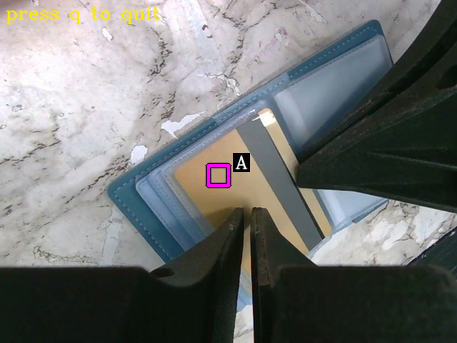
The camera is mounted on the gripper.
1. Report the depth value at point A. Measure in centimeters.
14.7
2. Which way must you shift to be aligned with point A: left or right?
left
